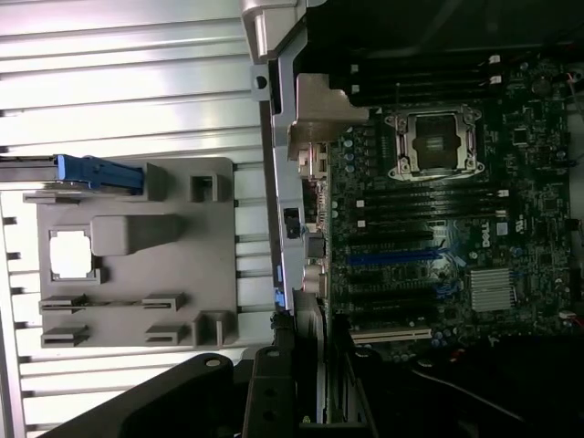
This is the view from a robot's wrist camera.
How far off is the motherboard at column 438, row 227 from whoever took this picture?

roughly 38.0 cm

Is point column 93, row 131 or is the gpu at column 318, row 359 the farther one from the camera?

point column 93, row 131

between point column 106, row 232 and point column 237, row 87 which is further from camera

point column 237, row 87

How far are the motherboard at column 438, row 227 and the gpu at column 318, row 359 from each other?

roughly 28.9 cm

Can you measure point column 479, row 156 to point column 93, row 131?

roughly 42.2 cm

